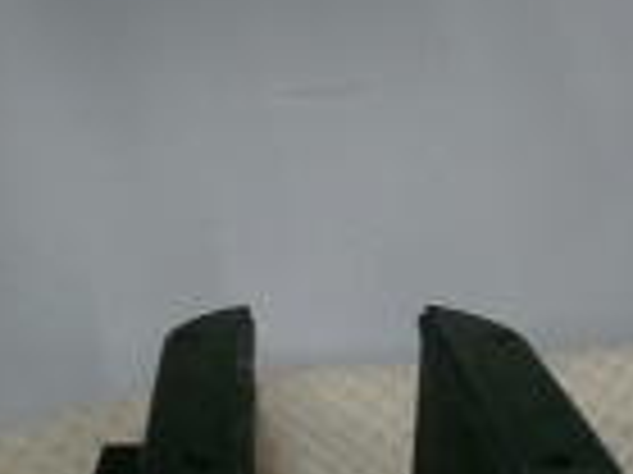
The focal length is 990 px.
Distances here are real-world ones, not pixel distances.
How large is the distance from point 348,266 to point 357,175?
18 millimetres

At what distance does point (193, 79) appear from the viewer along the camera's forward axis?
18.7 centimetres

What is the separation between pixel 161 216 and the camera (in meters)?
0.176

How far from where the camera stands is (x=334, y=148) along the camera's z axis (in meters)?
0.186

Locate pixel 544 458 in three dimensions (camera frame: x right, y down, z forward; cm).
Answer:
(1.7, 1.7, 7.6)

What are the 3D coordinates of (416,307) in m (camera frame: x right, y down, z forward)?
(0.018, 0.013, 0.178)

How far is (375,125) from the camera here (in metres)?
0.189

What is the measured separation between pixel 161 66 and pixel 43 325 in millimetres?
54

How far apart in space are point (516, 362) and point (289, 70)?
4.33 inches

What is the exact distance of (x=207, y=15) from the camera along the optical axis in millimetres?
192

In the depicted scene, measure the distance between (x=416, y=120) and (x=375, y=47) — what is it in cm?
1.7

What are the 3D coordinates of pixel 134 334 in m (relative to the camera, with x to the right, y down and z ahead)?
(-0.031, 0.017, 0.168)

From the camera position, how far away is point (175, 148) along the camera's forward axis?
181 mm

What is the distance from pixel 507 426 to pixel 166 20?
0.131 metres

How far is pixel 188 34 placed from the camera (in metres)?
0.190

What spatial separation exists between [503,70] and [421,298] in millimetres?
50

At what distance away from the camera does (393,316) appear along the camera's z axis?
0.176m

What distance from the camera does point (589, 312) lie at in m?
0.182
